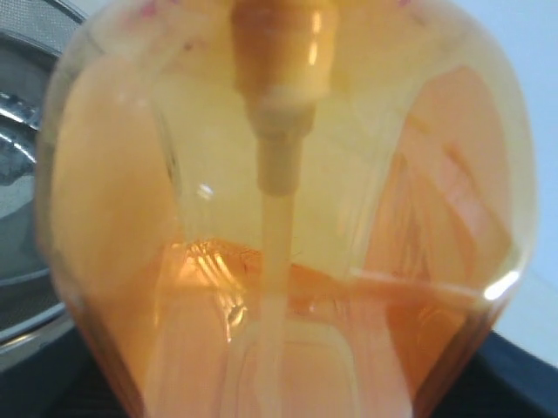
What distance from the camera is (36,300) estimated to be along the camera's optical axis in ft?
0.446

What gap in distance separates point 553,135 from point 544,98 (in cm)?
4.2

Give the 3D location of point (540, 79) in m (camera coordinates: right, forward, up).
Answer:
(0.238, 0.394, 0.102)

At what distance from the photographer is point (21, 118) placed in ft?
0.690

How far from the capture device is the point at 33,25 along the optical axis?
0.719 feet

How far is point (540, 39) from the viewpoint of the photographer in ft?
1.231

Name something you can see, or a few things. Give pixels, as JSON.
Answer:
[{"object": "orange bottle", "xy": [288, 219]}]

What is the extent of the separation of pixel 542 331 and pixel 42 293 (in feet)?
1.558

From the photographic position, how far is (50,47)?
0.712ft

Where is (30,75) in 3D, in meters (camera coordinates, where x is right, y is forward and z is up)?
(-0.120, 0.211, 0.057)

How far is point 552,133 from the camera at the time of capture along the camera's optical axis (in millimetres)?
421

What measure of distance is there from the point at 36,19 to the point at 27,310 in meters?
0.161

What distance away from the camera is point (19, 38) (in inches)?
8.24

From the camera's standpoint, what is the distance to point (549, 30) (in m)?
0.369
